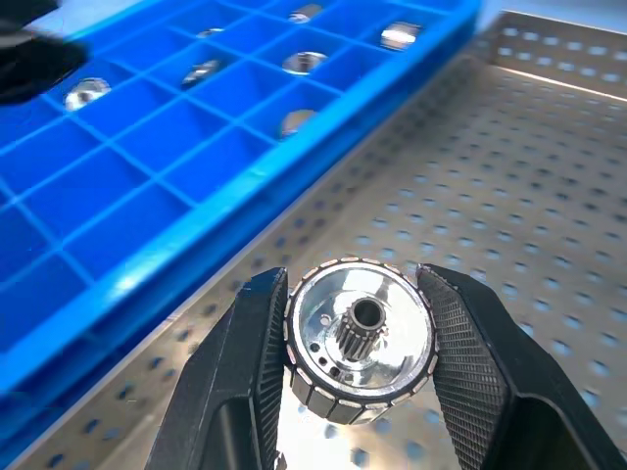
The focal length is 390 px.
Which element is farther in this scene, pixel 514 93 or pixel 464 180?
pixel 514 93

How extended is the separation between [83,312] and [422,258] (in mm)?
163

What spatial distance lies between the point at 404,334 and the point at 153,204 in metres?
0.169

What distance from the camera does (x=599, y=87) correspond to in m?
0.285

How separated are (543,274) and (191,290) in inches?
6.98

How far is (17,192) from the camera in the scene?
0.803 ft

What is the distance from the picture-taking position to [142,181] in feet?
0.761

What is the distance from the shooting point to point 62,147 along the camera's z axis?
0.848 ft

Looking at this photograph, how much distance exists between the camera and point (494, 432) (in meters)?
0.063

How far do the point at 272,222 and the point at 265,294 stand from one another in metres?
0.101

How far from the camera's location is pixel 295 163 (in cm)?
18.9

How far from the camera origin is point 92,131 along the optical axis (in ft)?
0.808

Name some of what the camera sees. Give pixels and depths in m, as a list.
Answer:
- shiny metal roller [361,338]: 0.084 m

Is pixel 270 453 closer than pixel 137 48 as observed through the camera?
Yes

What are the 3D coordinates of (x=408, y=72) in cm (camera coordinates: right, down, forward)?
(6.1, -9.8, 23.4)

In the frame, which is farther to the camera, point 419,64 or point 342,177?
point 419,64

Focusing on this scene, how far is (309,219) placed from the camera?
206mm

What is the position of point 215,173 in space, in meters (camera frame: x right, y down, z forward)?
(-0.057, -0.038, 0.240)
